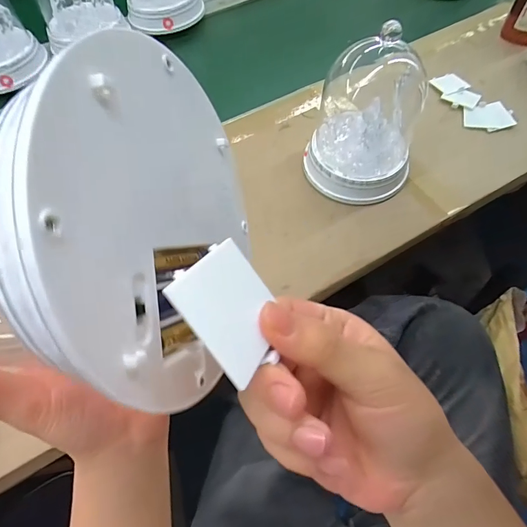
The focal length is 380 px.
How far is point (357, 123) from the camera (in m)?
0.439
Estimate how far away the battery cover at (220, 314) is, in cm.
16.0
